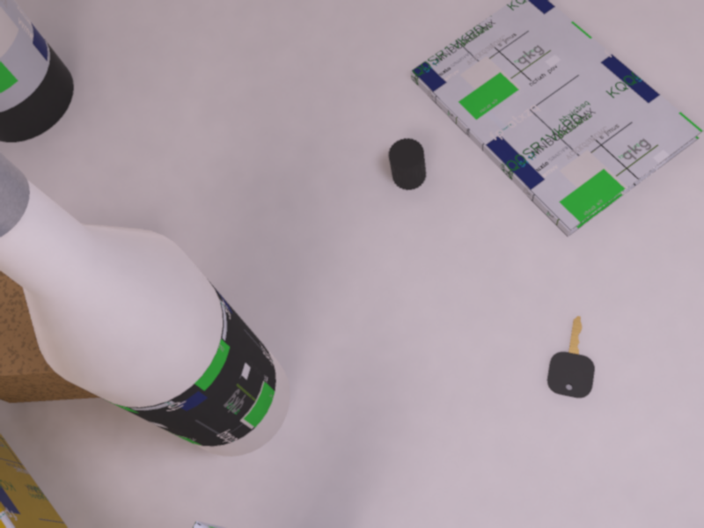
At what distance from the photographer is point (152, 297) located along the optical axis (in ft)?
0.998

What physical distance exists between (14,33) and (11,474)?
313mm

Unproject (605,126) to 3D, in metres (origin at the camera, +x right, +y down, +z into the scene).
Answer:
(0.180, -0.098, 0.530)

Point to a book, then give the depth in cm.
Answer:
(554, 110), 54.1 cm

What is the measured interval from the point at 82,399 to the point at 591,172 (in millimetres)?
388

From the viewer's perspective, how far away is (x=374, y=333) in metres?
0.504

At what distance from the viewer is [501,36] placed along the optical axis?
57.3cm

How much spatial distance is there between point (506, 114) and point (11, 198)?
1.291 ft

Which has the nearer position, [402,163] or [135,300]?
[135,300]

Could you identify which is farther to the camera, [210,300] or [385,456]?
[385,456]

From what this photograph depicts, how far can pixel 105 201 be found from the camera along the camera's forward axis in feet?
1.895

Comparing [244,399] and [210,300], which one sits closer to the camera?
[210,300]

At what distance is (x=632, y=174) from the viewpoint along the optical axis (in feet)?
1.680

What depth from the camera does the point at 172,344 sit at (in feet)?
1.035

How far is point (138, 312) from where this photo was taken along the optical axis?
0.299m

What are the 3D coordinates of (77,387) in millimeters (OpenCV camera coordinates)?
(-180, 81, 487)

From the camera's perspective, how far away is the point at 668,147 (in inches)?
20.33

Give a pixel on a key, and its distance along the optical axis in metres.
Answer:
(571, 369), 0.473 metres

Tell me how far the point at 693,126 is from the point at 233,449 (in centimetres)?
38.2

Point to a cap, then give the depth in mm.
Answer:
(407, 164), 517 mm
